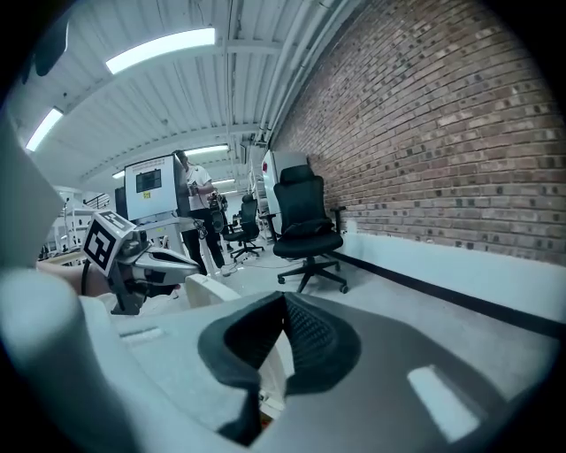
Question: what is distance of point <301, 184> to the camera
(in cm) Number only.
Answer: 130

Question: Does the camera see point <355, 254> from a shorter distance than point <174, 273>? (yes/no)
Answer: No

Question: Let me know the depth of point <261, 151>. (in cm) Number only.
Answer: 352

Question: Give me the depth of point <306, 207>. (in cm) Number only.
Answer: 127

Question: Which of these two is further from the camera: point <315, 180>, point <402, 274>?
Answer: point <315, 180>

